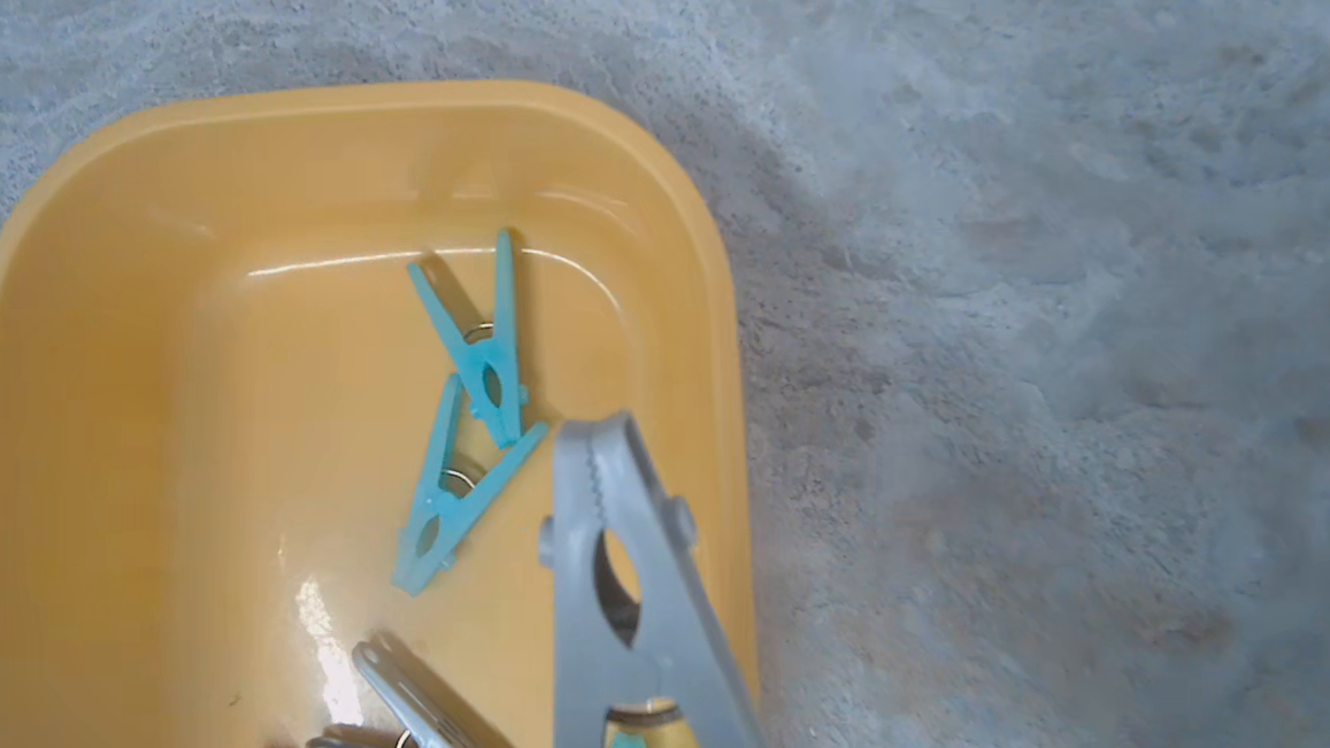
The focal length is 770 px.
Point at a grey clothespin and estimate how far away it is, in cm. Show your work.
Location: (627, 673)
Edge pixels: (556, 717), (731, 655)
Apparent size = √((731 − 556)² + (717 − 655)²) = 186 px
Real size ≈ 2.1 cm
Distance = focal length × real size / apparent size = 770 × 2.1 / 186 = 8.7 cm
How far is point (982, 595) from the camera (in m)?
0.21
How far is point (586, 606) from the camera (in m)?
0.09
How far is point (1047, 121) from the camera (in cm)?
22.5
